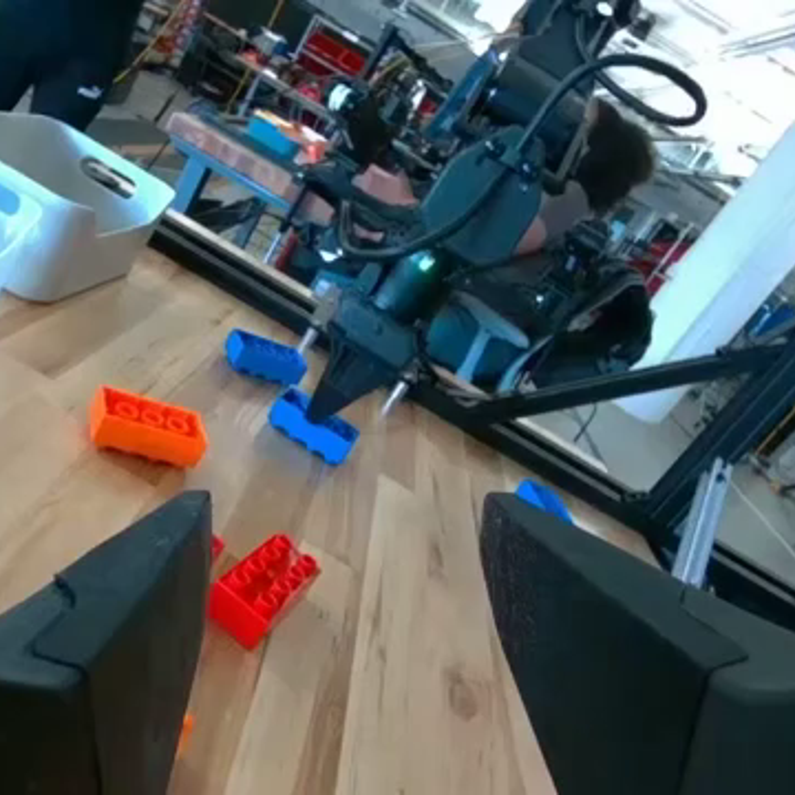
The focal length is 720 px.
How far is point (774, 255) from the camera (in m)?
3.830
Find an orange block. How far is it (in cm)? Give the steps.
Location: (149, 429)
Edge pixels: (92, 414), (206, 441)
Apparent span = sqrt((206 - 92)^2 + (441 - 414)^2) = 117 px
Actual span: about 6.6 cm
Distance = focal length * actual span / apparent span = 720 * 6.6 / 117 = 40.6 cm
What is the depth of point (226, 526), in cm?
39.8
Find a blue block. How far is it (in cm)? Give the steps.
Location: (330, 438)
Edge pixels: (276, 401), (350, 450)
Apparent span = sqrt((350 - 276)^2 + (450 - 401)^2) = 89 px
Actual span: about 6.6 cm
Distance = focal length * actual span / apparent span = 720 * 6.6 / 89 = 53.4 cm
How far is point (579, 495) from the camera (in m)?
0.754
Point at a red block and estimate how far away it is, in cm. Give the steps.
Location: (261, 586)
Edge pixels: (236, 564), (287, 610)
Apparent span = sqrt((287 - 236)^2 + (610 - 564)^2) = 69 px
Actual span: about 3.2 cm
Distance = focal length * actual span / apparent span = 720 * 3.2 / 69 = 33.4 cm
